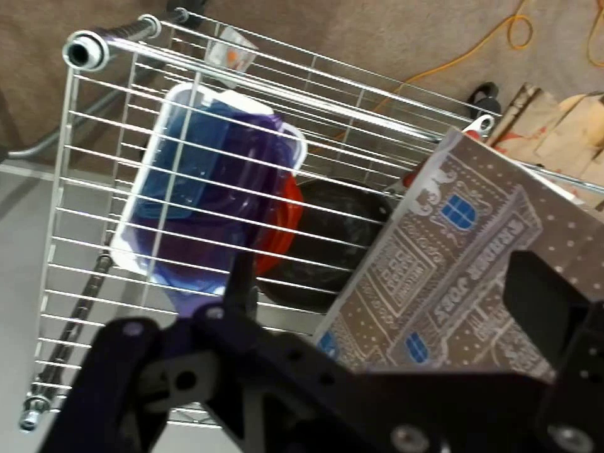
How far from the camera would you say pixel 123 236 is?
621mm

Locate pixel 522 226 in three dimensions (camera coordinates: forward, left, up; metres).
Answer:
(0.330, -0.157, 0.000)

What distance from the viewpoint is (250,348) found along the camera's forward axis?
0.095m

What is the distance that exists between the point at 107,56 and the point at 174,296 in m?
0.376

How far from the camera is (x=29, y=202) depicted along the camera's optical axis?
3.836 ft

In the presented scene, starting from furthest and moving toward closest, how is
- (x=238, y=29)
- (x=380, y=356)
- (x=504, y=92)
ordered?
1. (x=504, y=92)
2. (x=238, y=29)
3. (x=380, y=356)

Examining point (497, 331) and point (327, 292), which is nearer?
point (497, 331)

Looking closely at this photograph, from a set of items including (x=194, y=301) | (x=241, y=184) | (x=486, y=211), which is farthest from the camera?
(x=194, y=301)

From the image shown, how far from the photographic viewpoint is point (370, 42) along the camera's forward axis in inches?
54.38

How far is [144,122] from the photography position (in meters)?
1.345

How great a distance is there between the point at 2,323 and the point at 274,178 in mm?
554

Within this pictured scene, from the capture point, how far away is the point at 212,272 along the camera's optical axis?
63.0cm

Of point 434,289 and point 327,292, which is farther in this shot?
point 327,292

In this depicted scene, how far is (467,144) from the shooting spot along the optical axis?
0.399 metres

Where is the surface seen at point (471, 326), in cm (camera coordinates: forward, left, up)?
(33.4, -12.2, -7.2)

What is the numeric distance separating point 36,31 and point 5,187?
0.426m

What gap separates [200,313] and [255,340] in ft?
0.074

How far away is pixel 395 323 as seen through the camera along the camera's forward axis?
15.95 inches

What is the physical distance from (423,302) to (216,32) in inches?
42.76

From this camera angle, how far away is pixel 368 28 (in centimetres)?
136.2

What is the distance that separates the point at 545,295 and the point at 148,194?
0.531 m

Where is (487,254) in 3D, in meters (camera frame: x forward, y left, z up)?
(0.346, -0.139, -0.021)

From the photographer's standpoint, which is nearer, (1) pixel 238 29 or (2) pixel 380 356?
(2) pixel 380 356
